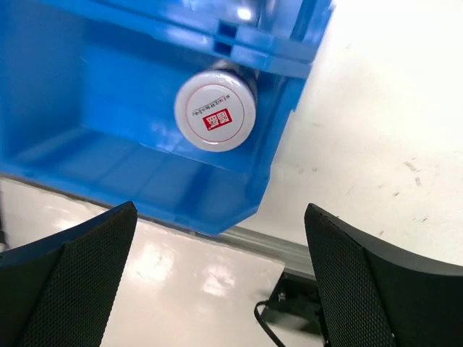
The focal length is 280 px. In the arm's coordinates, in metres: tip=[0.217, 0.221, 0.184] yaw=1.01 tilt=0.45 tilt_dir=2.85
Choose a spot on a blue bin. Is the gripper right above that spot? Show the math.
Blue bin: at (87, 95)
Going straight down, the gripper lands at: (248, 122)
Gap right in the image ~ -0.182 m
Gap up in the image ~ 0.025 m
Image right, in the arm's axes = (cos(yaw), sin(yaw)) = (cos(1.01), sin(1.01)) = (0.532, 0.847)
Image up, in the arm's axes = (-sin(yaw), cos(yaw)) = (-0.847, 0.532)
Move = gap right * image right + gap up * image up = -0.182 * (0.532, 0.847) + 0.025 * (-0.847, 0.532) = (-0.118, -0.141) m
Goal = tip + move = (0.217, 0.221) + (-0.118, -0.141) = (0.099, 0.080) m
Length of the move = sqrt((-0.118)**2 + (-0.141)**2) = 0.184 m
Lined up (within 0.02 m)? 0.184 >= 0.02, so no
